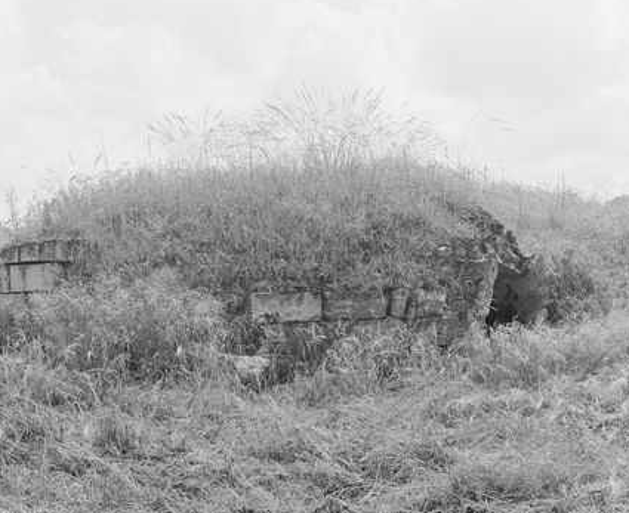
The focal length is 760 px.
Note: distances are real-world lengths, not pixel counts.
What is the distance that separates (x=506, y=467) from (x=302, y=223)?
3.38 meters

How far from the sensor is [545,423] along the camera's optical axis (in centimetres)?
426

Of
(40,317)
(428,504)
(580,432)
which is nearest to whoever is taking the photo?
(428,504)

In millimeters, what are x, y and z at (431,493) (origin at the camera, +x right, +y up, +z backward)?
(514, -1045, -3370)

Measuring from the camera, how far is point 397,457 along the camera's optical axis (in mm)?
3823

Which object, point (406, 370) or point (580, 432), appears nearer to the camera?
point (580, 432)

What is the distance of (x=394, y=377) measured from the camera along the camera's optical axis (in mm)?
5511

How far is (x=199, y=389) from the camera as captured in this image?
5.01 m

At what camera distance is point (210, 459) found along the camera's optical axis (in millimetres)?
3869

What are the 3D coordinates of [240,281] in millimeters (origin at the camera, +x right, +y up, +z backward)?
(-604, -205, -6172)

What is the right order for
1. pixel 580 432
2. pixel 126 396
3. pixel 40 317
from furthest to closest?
pixel 40 317
pixel 126 396
pixel 580 432

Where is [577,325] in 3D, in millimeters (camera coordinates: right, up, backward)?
(2152, -572, -6361)

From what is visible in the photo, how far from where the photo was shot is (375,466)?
3.78 m

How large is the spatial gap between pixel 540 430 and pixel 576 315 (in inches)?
121

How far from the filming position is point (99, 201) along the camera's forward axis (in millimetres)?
7136

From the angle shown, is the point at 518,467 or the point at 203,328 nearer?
the point at 518,467

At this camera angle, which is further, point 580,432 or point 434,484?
point 580,432

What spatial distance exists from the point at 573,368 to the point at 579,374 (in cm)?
11

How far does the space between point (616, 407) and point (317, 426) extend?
5.68 ft

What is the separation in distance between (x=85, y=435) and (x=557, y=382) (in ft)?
9.66

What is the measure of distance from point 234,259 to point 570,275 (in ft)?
11.4

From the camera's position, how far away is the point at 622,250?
8.52 meters

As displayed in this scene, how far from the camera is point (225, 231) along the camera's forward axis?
6.54 meters
